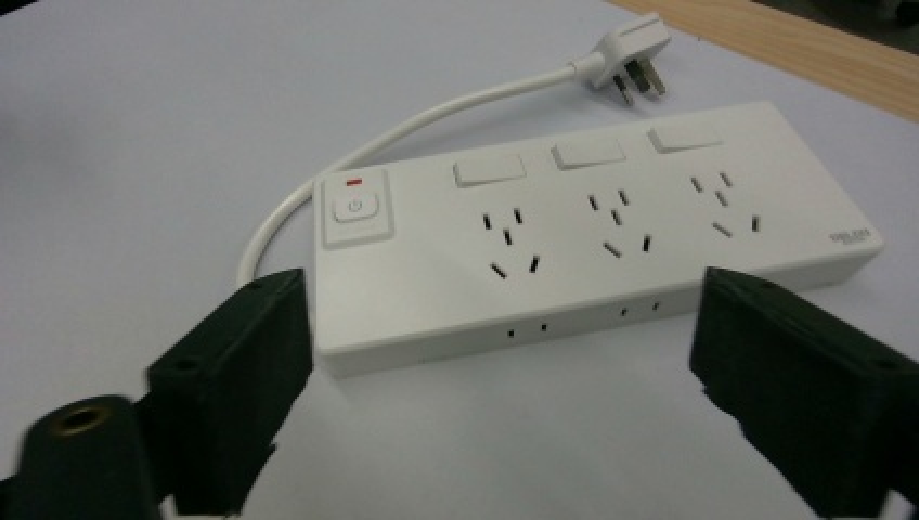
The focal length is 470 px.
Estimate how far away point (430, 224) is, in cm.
19.1
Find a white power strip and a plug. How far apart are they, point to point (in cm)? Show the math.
White power strip: pixel (549, 237), depth ≈ 18.4 cm
Plug: pixel (623, 53), depth ≈ 23.3 cm
Difference in the image plane ≈ 10.5 cm
Depth difference = 23.3 − 18.4 = 4.9 cm
Straight-line distance = √(difference in the image plane² + depth difference²) = √(10.5² + 4.9²) = 11.6 cm
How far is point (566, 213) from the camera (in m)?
0.189
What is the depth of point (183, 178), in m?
0.248
